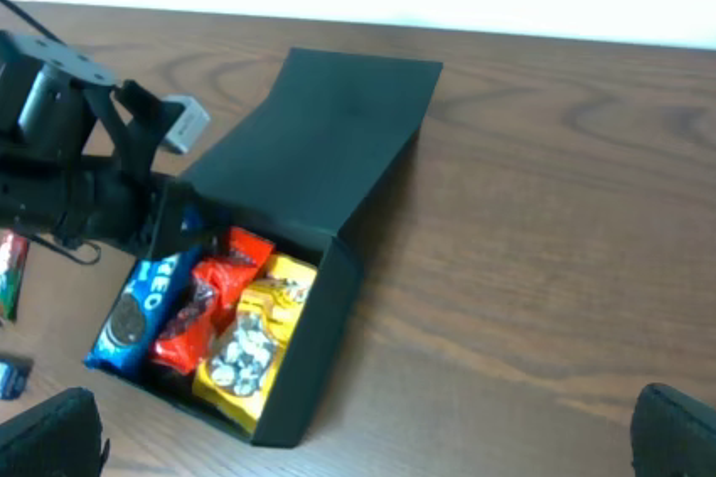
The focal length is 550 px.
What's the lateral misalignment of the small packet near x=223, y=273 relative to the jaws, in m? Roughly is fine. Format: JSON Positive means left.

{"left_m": 0.13}

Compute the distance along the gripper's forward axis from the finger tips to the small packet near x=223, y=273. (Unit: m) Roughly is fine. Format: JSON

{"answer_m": 0.38}

